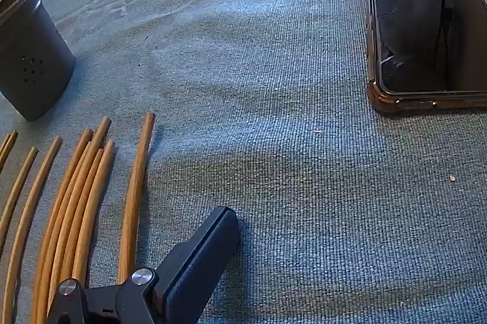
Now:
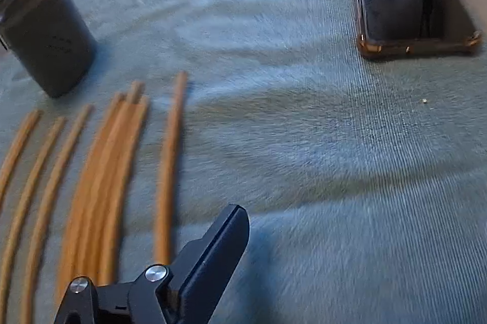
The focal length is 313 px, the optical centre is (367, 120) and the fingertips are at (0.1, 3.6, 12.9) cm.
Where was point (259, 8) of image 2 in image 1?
[250, 30]
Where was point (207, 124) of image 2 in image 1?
[174, 189]
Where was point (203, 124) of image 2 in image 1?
[169, 189]
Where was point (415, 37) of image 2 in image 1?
[444, 89]
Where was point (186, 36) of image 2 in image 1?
[163, 62]
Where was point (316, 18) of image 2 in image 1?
[318, 48]
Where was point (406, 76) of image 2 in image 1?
[429, 140]
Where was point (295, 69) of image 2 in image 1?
[285, 121]
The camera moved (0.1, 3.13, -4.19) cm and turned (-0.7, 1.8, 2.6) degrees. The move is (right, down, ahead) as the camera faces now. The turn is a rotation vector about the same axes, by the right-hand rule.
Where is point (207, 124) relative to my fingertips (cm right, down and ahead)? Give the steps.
Match in image 1: (174, 189)
Lens distortion: too large to triangulate
Estimated depth ≈ 15.7 cm
Right of the camera ≈ -8.9 cm
Down from the camera ≈ 0.2 cm
Offset = (right, down, depth) - fingertips = (-8.9, 0.2, 15.7) - (0.1, 3.6, 12.9) = (-9.0, -3.4, 2.8) cm
Would closing now pinch that exact spot? no
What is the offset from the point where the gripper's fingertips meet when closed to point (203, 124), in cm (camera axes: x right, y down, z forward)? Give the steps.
Match in image 1: (169, 189)
Lens distortion: too large to triangulate
Estimated depth ≈ 15.7 cm
Right of the camera ≈ -9.1 cm
Down from the camera ≈ 0.2 cm
Offset = (right, down, depth) - fingertips = (-9.1, 0.2, 15.7) - (0.1, 3.6, 12.9) = (-9.2, -3.4, 2.8) cm
Would closing now pinch that exact spot? no
